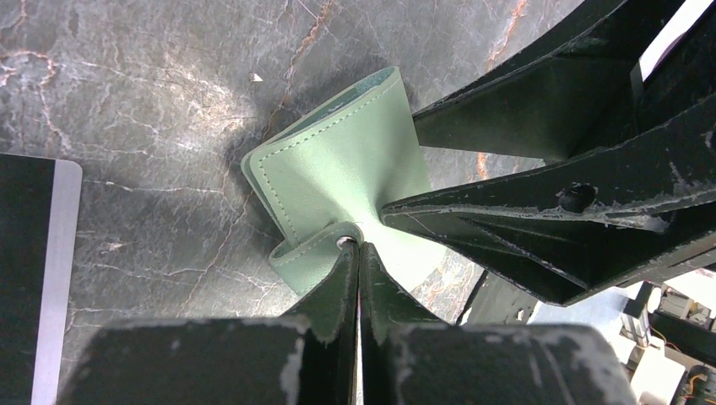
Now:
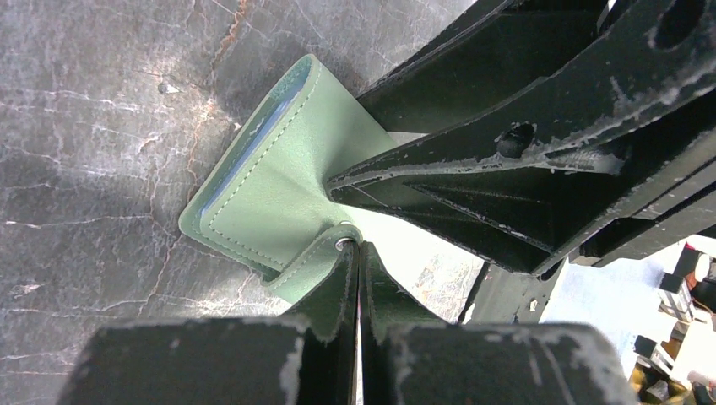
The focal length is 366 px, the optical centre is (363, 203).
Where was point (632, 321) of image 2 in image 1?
hidden
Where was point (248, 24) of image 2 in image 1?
[326, 28]
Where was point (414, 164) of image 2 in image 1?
moved
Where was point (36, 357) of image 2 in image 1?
[108, 312]
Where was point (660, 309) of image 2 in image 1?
[621, 333]
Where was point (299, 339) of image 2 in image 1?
on the gripper
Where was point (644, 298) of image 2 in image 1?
[609, 321]
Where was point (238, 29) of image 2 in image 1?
[317, 32]
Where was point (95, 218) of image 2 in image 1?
[177, 188]
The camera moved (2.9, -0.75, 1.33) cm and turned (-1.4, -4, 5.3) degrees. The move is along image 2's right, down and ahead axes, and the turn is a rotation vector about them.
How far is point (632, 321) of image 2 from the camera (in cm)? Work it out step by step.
In image 1: hidden, so can't triangulate
Depth ≈ 54.6 cm
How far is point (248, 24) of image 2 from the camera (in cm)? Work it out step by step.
In image 1: (326, 28)
Lens distortion: small
Without the rotation = (326, 28) rotated by (1.4, 4, -5.3) degrees = (335, 21)
Shift in x = 335 - 248 = 87 px
Pixels from centre = 335 - 363 = -28 px
Depth = (focal length * move right - pixels from centre * move ahead) / shift = (366 * 2.9 - (-28) * 1.33) / 87 = (1061.4 - (-37.24)) / 87 = 1098.64 / 87 = 12.6 cm
